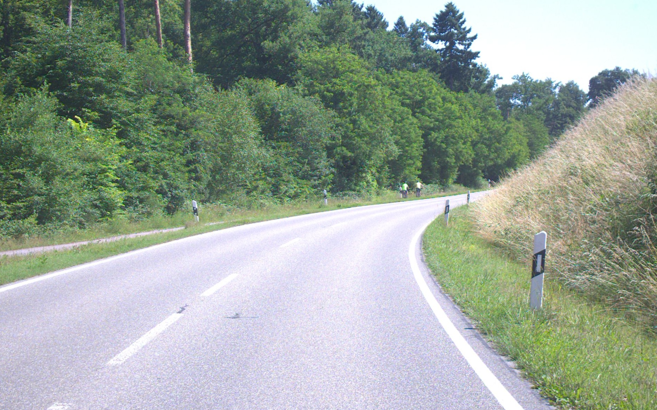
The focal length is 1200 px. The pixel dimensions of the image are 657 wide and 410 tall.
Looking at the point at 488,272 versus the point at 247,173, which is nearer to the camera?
the point at 488,272

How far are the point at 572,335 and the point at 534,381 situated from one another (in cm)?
190

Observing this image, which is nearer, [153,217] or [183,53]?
[153,217]

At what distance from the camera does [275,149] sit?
241 ft

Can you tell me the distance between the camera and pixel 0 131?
44.4m

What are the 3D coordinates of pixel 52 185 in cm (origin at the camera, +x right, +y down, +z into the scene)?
(-1033, -71, 4476)

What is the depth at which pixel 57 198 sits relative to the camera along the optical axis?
45223 mm

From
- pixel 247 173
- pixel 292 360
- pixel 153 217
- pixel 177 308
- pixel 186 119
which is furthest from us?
pixel 247 173

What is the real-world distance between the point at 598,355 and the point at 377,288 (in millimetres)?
7787

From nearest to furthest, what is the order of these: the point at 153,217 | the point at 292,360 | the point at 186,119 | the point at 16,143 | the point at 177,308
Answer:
the point at 292,360 → the point at 177,308 → the point at 16,143 → the point at 153,217 → the point at 186,119

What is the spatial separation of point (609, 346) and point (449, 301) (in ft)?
17.5

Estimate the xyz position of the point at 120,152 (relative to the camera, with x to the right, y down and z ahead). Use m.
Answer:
(-8.78, -2.21, 50.50)

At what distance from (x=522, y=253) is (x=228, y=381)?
15.5m

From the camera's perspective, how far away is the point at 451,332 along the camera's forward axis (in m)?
12.3

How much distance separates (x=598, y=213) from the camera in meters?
21.3

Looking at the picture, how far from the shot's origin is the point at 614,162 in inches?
992

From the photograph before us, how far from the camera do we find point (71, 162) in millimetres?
46218

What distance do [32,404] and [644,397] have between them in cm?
409

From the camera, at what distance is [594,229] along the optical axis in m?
19.0

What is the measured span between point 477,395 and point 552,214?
17.2 metres

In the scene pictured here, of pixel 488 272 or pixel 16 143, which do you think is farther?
pixel 16 143

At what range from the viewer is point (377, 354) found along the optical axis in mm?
10692

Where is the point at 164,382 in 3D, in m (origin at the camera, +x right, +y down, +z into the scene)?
(-1.25, 1.35, 9.17)
